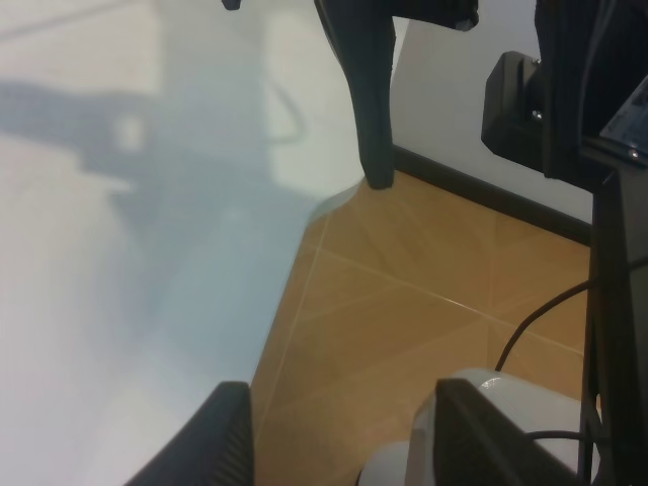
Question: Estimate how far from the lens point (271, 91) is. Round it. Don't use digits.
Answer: Forty centimetres.

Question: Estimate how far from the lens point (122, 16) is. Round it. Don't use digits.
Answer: Thirty-nine centimetres.

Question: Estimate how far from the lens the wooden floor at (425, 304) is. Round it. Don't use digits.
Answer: One hundred fifty-one centimetres.

